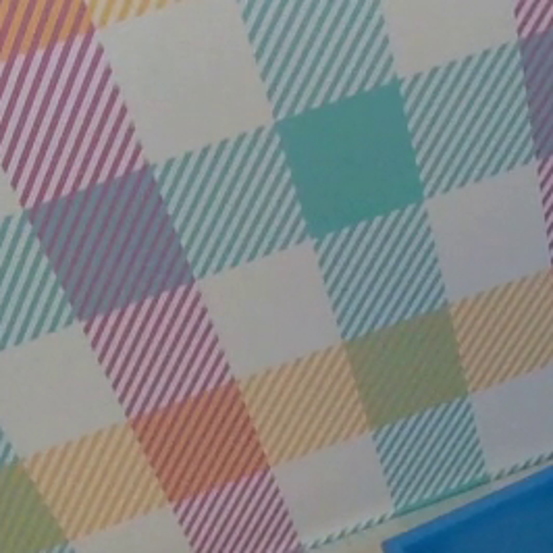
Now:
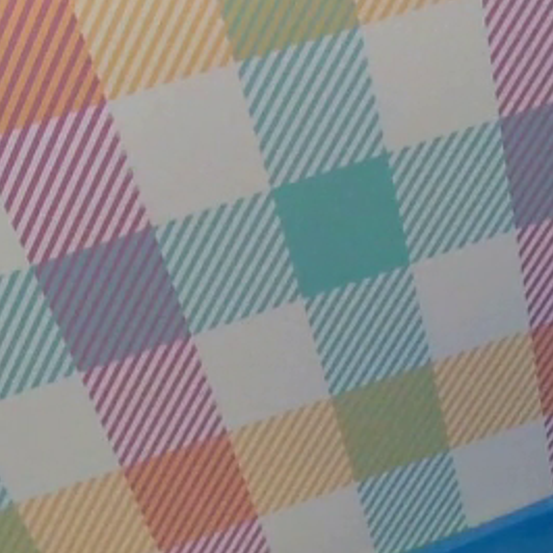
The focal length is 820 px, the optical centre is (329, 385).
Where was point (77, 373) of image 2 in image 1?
[78, 322]
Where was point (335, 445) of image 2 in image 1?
[349, 393]
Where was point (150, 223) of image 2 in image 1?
[148, 162]
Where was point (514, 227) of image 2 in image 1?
[534, 158]
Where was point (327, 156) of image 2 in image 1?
[334, 85]
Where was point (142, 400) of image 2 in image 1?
[146, 349]
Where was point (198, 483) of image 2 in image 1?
[208, 434]
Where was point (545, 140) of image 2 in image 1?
out of view
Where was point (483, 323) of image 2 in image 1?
[502, 261]
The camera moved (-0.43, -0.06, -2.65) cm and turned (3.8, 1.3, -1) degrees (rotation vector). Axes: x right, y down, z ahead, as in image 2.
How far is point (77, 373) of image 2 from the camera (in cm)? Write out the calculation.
Match in image 1: (78, 322)
Lens distortion: small
With the camera's turn undone = (78, 322) rotated by (-3.8, -1.3, 1) degrees = (59, 372)
Disparity in x = 59 - 77 = -18 px
Pixels from centre = 59 - 329 = -270 px
Depth = (focal length * move right - pixels from centre * move ahead) / disparity = (820 * (-0.43) - (-270) * (-2.65)) / (-18) = (-352.6 - 715.5) / (-18) = -1068.1 / (-18) = 59.3 cm
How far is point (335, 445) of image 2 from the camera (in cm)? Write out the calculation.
Match in image 1: (349, 393)
Lens distortion: small
With the camera's turn undone = (349, 393) rotated by (-3.8, -1.3, 1) degrees = (330, 448)
Disparity in x = 330 - 335 = -5 px, too small to triangulate
Estimated depth ~ 67.5 cm
